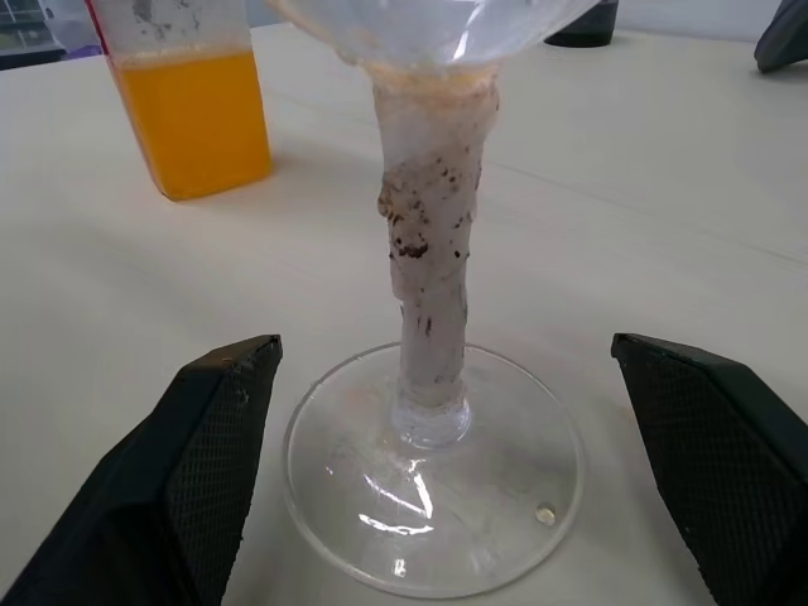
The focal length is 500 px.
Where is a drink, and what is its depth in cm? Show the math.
Position in the image: (195, 106)
Edges: (181, 51), (208, 194)
Apparent span = sqrt((208 - 181)**2 + (194 - 51)**2) = 146 px
True span ~ 6.5 cm
Distance from the camera = focal length * true span / apparent span = 500 * 6.5 / 146 = 22.3 cm
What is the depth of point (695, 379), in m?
0.07
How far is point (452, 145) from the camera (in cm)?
7.0
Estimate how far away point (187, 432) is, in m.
0.06
